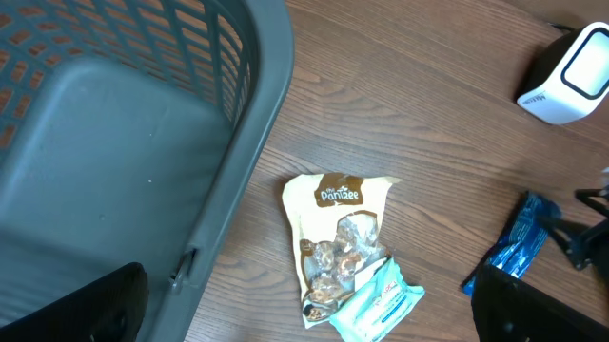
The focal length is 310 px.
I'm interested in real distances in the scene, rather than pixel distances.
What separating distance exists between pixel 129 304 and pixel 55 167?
38.2 centimetres

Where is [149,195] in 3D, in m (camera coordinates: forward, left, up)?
(0.386, 0.196, -0.029)

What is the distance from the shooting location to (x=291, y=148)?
440mm

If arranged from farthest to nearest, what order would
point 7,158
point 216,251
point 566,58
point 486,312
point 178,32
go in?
1. point 566,58
2. point 7,158
3. point 178,32
4. point 216,251
5. point 486,312

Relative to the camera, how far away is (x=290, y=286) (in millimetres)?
428

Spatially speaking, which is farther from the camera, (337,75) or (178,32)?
(337,75)

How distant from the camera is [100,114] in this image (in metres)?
0.38

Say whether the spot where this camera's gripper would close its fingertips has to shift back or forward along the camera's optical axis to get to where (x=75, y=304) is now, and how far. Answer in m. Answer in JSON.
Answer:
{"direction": "back", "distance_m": 0.027}

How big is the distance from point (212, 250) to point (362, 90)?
1.225 feet

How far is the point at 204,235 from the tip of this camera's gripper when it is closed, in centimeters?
7.0

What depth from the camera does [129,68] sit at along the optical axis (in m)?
0.38

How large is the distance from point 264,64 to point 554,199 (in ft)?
1.83

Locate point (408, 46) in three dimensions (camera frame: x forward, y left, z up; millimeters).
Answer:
(476, -159, 196)

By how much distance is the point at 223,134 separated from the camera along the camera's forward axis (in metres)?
0.40

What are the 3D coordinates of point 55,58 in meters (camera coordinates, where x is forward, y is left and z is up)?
(0.352, 0.288, 0.131)

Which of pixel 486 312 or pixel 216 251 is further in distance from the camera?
pixel 216 251

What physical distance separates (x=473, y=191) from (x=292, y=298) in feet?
1.05

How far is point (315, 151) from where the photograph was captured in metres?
0.45

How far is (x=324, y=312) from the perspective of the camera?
41.6 centimetres

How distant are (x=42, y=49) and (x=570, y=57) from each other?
66.7 cm

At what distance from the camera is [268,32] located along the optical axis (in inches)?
6.21

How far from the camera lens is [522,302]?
0.07 meters

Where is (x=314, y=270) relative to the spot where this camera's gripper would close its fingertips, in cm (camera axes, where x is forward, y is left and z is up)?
(31.1, -1.2, -9.6)

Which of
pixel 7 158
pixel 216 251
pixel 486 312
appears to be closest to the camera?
pixel 486 312

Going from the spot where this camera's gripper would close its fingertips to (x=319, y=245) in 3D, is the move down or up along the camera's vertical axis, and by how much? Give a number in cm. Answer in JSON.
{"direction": "down", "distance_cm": 6.1}

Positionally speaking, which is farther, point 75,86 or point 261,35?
point 75,86

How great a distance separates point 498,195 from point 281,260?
0.35 meters
